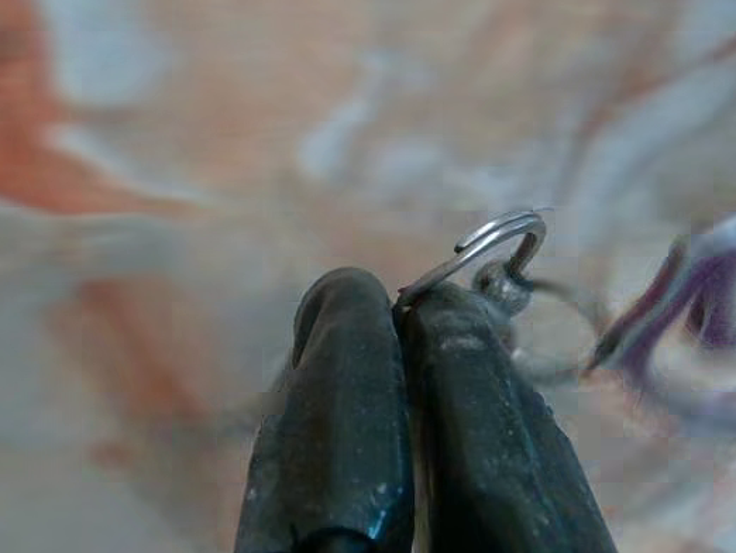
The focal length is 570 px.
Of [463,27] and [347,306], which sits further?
[463,27]

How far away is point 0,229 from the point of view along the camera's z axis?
0.111 m

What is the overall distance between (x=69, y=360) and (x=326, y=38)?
0.096 m

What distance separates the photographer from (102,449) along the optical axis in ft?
0.515

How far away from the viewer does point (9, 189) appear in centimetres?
10.7

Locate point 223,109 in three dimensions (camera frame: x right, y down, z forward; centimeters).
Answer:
(-2.9, -3.4, 11.4)

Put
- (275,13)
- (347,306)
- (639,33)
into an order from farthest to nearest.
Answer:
(639,33) > (275,13) > (347,306)

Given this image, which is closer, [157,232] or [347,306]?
[347,306]

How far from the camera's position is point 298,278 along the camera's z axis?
0.149 m

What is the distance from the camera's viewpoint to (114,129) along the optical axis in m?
0.108

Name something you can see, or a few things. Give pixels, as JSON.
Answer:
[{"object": "silver key ring", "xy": [497, 237]}]

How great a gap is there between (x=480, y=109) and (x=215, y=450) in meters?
0.125

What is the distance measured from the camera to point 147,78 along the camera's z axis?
0.105m

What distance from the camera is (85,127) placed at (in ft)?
0.347

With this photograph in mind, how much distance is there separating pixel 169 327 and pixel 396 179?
0.068 metres

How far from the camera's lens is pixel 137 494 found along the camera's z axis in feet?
0.569

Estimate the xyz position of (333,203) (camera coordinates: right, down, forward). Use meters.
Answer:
(-0.009, -0.018, 0.140)
